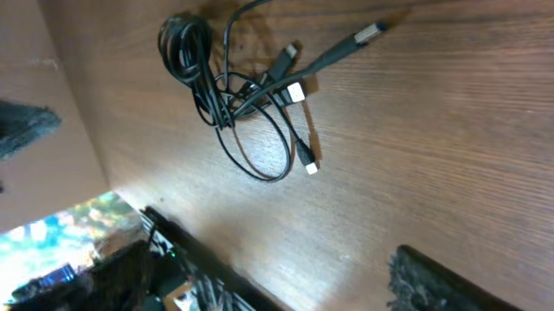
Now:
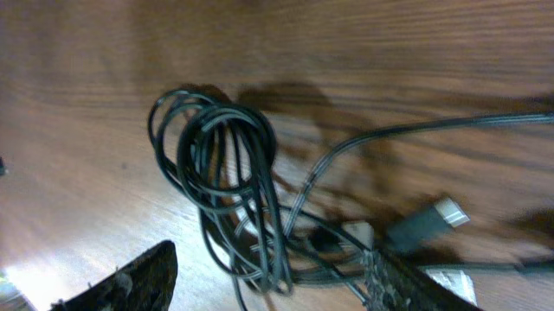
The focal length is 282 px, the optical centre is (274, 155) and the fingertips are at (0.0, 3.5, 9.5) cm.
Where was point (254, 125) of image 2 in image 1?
[199, 26]
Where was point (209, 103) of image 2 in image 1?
[182, 21]
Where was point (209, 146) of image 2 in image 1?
[187, 47]
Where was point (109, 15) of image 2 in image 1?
out of view
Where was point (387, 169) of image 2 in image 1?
[267, 37]
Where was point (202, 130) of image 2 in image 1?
[182, 38]
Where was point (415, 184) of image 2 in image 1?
[279, 41]
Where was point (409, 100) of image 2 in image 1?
out of view
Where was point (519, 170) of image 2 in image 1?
[311, 17]
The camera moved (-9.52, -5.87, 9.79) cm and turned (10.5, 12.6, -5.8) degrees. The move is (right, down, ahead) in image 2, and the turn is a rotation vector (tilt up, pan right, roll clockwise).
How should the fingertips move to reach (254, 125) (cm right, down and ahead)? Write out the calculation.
Same point in image 1: (199, 26)
Lens distortion: small
Without the rotation = (199, 26) rotated by (-10.5, -12.6, 5.8) degrees = (147, 67)
Shift in x = 147 - 254 = -107 px
Pixels from centre = 147 - 274 = -127 px
Depth = (focal length × move right - pixels from centre × move ahead) / shift = (282 × (-9.52) - (-127) × 9.79) / (-107) = (-2684.64 - (-1243.33)) / (-107) = -1441.31 / (-107) = 13.5 cm
Right of the camera = (x - centre x) × depth / focal length = (254 - 274) × 13.5 / 282 = -1.0 cm
Down from the camera = (y - centre y) × depth / focal length = (125 - 155) × 13.5 / 282 = -1.4 cm
Offset = (right, down, depth) - fingertips = (-1.0, -1.4, 13.5) - (0.0, 3.5, 9.5) = (-1.0, -4.9, 4.0) cm
Between the fingers? no
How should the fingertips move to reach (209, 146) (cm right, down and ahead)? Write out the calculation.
Same point in image 1: (187, 47)
Lens distortion: small
Without the rotation = (187, 47) rotated by (-10.5, -12.6, 5.8) degrees = (130, 85)
Shift in x = 130 - 209 = -79 px
Pixels from centre = 130 - 274 = -144 px
Depth = (focal length × move right - pixels from centre × move ahead) / shift = (282 × (-9.52) - (-144) × 9.79) / (-79) = (-2684.64 - (-1409.76)) / (-79) = -1274.88 / (-79) = 16.1 cm
Right of the camera = (x - centre x) × depth / focal length = (209 - 274) × 16.1 / 282 = -3.7 cm
Down from the camera = (y - centre y) × depth / focal length = (146 - 155) × 16.1 / 282 = -0.5 cm
Offset = (right, down, depth) - fingertips = (-3.7, -0.5, 16.1) - (0.0, 3.5, 9.5) = (-3.7, -4.0, 6.6) cm
Between the fingers? no
